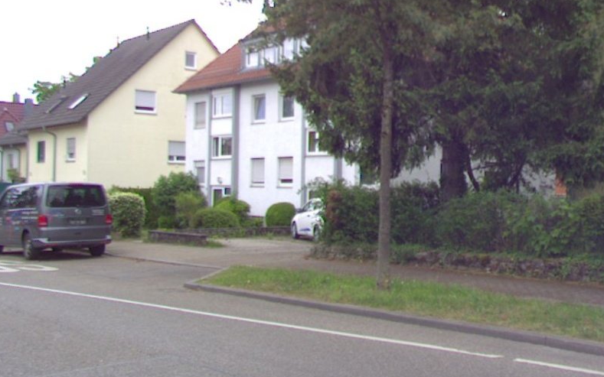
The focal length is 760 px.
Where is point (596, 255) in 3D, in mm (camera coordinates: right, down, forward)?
(4885, 1113, 12115)

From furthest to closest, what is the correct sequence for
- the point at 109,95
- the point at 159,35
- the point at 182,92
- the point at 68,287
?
1. the point at 159,35
2. the point at 109,95
3. the point at 182,92
4. the point at 68,287

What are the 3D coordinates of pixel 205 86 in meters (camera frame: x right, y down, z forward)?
(-4.41, -4.75, 38.11)

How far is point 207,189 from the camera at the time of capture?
38.6 metres

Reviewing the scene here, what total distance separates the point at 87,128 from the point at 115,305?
113ft

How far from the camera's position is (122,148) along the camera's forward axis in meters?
45.6

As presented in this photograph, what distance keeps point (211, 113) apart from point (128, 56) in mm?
15477

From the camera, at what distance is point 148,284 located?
1523 centimetres

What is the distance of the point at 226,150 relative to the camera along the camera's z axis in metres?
38.1

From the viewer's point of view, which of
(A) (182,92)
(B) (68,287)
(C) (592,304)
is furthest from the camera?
(A) (182,92)

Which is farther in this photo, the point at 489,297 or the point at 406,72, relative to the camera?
the point at 406,72

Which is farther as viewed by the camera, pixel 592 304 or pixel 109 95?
pixel 109 95

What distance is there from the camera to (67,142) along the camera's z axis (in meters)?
47.0

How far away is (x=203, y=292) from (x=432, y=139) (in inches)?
211

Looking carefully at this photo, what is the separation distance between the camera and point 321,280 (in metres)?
13.1

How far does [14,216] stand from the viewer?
21.8 m

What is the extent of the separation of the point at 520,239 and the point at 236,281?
5197 millimetres

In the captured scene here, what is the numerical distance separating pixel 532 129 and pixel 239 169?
2135 cm

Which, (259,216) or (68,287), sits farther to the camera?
(259,216)

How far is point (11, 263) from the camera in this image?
21168 millimetres

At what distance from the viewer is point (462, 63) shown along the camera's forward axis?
17213mm

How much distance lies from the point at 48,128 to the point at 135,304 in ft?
124

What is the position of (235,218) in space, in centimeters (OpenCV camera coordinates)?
(-237, 108, 2995)
